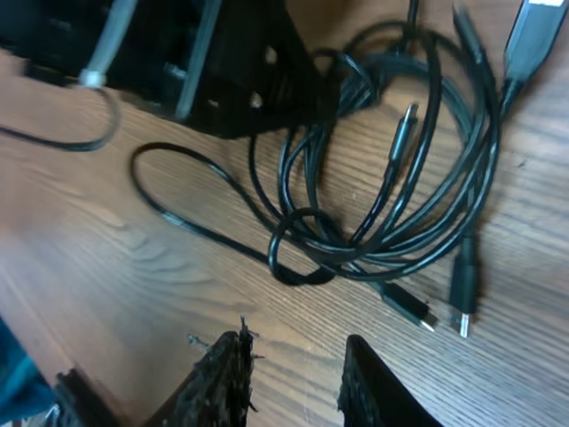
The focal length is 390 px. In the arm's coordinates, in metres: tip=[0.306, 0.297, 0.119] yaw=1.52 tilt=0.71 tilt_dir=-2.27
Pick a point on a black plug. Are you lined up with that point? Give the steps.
Black plug: pixel (465, 278)
Going straight down, the gripper lands at: (440, 274)
Gap right in the image ≈ 0.014 m
Gap up in the image ≈ 0.002 m
Image right, in the arm's axes = (cos(yaw), sin(yaw)) = (cos(1.52), sin(1.52)) = (0.051, 0.999)
Image up, in the arm's axes = (-sin(yaw), cos(yaw)) = (-0.999, 0.051)
Move = gap right · image right + gap up · image up = 0.014 · (0.051, 0.999) + 0.002 · (-0.999, 0.051) = (-0.001, 0.014) m
Target = tip + move = (0.306, 0.297) + (-0.001, 0.014) = (0.305, 0.311) m
Distance to move = √((-0.001)² + 0.014²) = 0.014 m
Lined up (within 0.02 m)? 0.014 < 0.02, so yes
